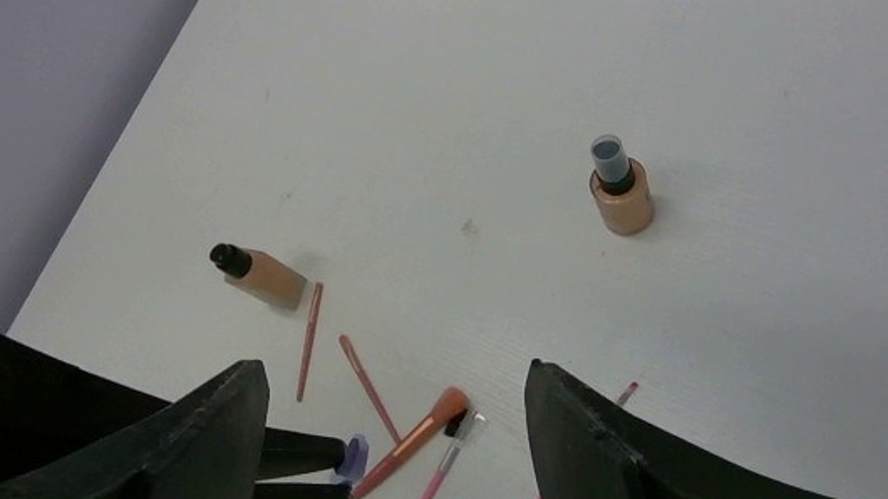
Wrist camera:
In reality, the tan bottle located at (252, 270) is 3 cm wide.
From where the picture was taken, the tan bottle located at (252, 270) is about 52 cm away.
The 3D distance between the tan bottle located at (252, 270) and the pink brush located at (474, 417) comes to 21 cm.
